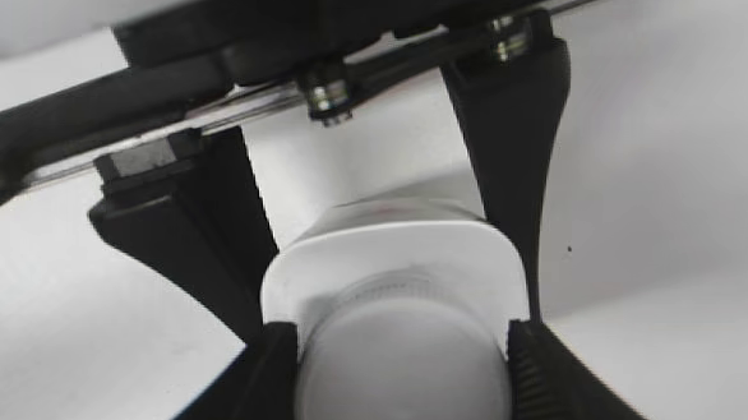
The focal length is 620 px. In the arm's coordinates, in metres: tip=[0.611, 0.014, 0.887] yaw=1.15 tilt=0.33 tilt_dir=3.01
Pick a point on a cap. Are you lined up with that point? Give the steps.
Cap: at (402, 407)
Going straight down, the gripper lands at: (404, 370)
Error right in the picture ≈ 0.001 m
Error up in the picture ≈ 0.002 m
Picture right, in the arm's axes = (cos(yaw), sin(yaw)) = (cos(1.15), sin(1.15)) = (0.408, 0.913)
Picture up, in the arm's axes = (-sin(yaw), cos(yaw)) = (-0.913, 0.408)
Move = error right × picture right + error up × picture up = 0.001 × (0.408, 0.913) + 0.002 × (-0.913, 0.408) = (-0.001, 0.002) m
Target = tip + move = (0.611, 0.014) + (-0.001, 0.002) = (0.610, 0.016) m
Distance to move = √((-0.001)² + 0.002²) = 0.002 m
Lined up (within 0.02 m)? 0.002 < 0.02, so yes
